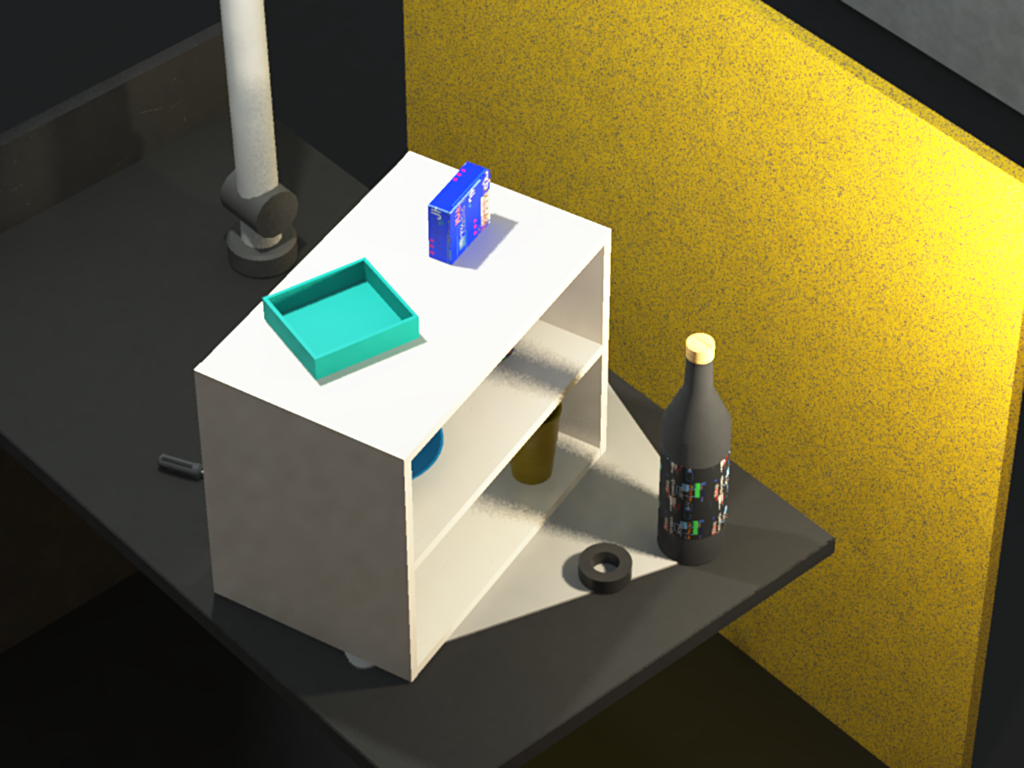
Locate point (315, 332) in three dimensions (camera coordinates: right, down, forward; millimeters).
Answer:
(-206, -54, 3573)

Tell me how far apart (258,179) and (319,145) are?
1393 mm

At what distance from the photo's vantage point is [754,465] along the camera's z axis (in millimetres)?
4408

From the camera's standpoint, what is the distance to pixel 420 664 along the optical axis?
3672mm

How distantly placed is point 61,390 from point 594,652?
2.455ft

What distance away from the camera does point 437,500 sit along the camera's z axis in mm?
3623

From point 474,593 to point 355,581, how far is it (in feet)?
0.609

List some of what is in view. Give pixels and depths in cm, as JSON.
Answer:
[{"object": "bottle", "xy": [694, 463], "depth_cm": 368.5}, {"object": "box", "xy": [458, 213], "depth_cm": 362.3}]

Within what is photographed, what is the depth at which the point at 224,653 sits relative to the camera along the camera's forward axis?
4.650m

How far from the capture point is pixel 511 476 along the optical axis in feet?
12.727

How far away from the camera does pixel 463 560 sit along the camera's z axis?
3782 millimetres

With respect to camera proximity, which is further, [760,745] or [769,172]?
[760,745]

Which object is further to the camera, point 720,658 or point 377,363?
point 720,658

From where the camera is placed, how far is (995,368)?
3.916m

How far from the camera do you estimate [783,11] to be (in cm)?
570.7

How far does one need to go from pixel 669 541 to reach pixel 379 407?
45.1 centimetres

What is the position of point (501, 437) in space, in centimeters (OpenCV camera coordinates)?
(-1.1, 5.8, 369.3)
